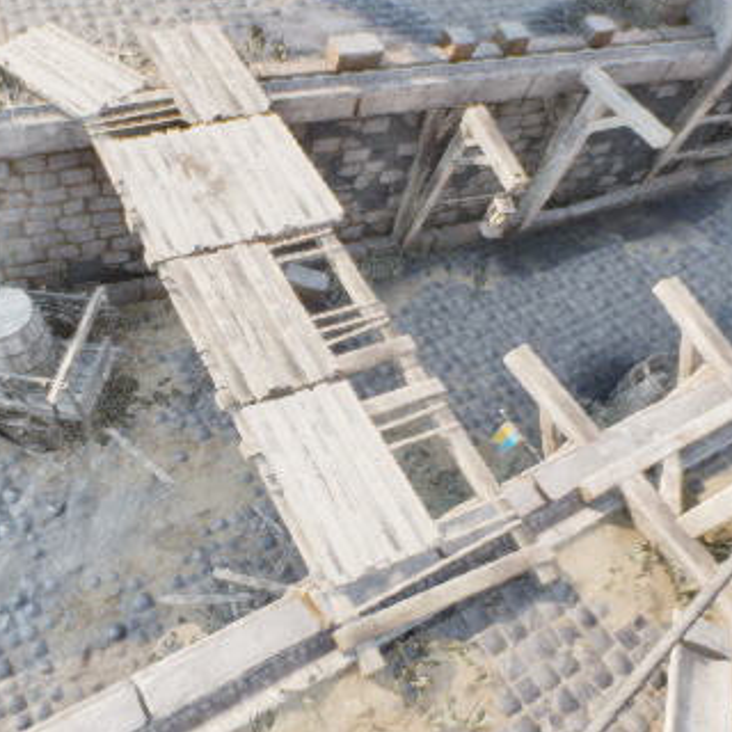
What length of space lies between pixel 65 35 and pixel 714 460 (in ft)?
33.2

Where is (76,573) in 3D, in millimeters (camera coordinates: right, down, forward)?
(-3981, 2852, 9267)

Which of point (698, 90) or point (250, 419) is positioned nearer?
point (250, 419)

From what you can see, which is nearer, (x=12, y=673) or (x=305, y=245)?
(x=12, y=673)

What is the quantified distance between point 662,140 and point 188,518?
9219mm

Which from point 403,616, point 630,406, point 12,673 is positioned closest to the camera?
point 403,616

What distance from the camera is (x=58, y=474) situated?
10.0 meters

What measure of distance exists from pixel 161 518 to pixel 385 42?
27.2ft

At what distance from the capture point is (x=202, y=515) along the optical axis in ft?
33.9

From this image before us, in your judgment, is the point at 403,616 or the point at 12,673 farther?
the point at 12,673

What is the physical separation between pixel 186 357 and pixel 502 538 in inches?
249

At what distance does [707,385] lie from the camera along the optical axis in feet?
31.9

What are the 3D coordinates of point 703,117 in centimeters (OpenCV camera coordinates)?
(624, -463, 1630)

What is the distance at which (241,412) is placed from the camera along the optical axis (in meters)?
7.55

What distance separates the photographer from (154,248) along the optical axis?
27.9 ft

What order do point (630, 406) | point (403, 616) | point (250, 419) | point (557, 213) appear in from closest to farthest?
1. point (403, 616)
2. point (250, 419)
3. point (630, 406)
4. point (557, 213)

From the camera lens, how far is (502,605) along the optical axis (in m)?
7.32

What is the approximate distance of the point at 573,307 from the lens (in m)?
15.1

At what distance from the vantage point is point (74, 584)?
9.16m

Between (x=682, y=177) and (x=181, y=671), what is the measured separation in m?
15.1

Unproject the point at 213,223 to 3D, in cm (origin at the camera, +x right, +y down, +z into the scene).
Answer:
(-188, -168, 883)

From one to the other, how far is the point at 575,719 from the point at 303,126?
29.3 ft

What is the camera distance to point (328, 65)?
11512mm
